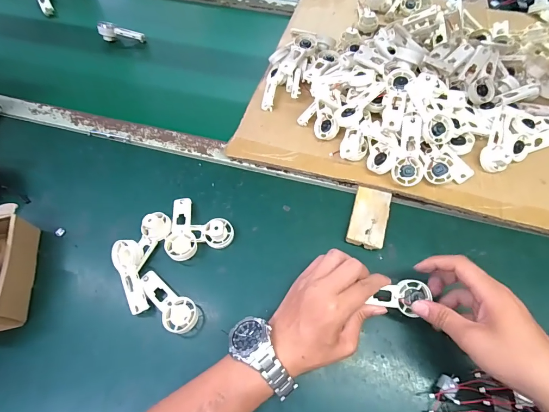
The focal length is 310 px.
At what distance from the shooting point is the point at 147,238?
1.406 feet

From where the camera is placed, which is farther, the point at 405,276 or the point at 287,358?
the point at 405,276

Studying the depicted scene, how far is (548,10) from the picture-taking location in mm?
600

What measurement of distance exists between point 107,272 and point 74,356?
10.4 centimetres

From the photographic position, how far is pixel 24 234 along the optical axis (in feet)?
1.333

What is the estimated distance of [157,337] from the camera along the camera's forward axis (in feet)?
1.245

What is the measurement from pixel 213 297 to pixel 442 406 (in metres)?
0.288

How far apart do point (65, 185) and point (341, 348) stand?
0.463 metres

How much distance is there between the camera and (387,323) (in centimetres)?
38.0

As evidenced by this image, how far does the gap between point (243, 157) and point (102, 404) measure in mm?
358

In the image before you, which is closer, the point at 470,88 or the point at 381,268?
the point at 381,268

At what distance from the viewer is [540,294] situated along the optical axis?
39.7 centimetres

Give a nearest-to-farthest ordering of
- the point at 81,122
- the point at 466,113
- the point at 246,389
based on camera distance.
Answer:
the point at 246,389
the point at 466,113
the point at 81,122

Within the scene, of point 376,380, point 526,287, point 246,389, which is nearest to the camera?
point 246,389

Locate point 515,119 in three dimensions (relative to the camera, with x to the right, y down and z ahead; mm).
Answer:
(374, -134, 485)

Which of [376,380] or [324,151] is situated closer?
[376,380]

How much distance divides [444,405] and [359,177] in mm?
288

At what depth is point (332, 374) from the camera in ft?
1.172

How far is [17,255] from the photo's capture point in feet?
1.259

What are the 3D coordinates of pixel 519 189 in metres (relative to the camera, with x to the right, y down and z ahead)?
(0.353, -0.024, 0.451)

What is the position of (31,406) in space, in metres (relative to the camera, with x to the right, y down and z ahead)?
(-0.278, 0.229, 0.358)

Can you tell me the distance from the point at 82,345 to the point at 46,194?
0.243 metres

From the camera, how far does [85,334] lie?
1.246 ft
